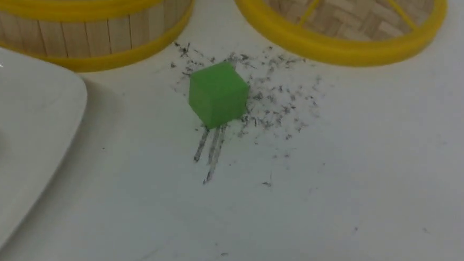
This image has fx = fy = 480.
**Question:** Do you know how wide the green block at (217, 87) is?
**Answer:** Roughly 5.0 centimeters

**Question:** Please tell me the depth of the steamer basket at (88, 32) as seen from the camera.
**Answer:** Roughly 39.0 centimeters

